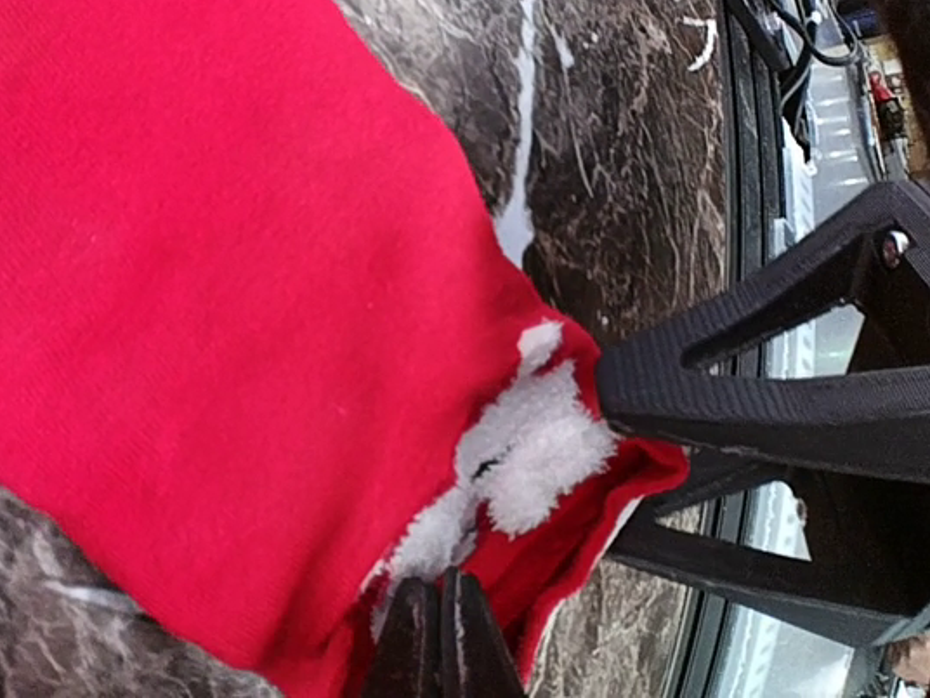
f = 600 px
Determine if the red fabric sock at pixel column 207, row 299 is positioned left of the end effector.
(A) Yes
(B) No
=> (A) Yes
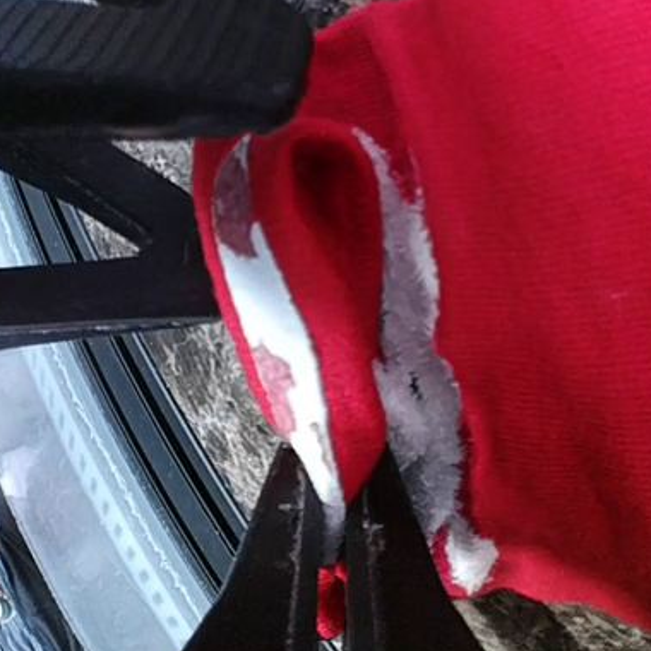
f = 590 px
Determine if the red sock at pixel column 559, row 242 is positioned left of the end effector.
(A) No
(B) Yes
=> (A) No
